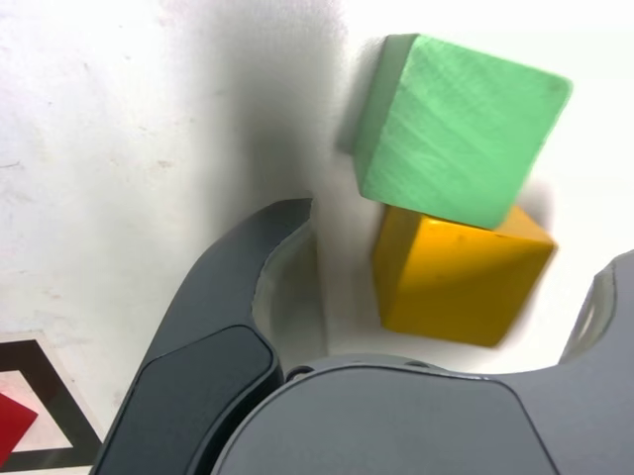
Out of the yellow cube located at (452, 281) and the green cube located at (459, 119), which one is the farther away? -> the yellow cube
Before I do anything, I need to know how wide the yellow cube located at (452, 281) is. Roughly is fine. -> about 5cm
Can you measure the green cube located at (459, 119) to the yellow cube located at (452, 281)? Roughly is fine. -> about 5cm
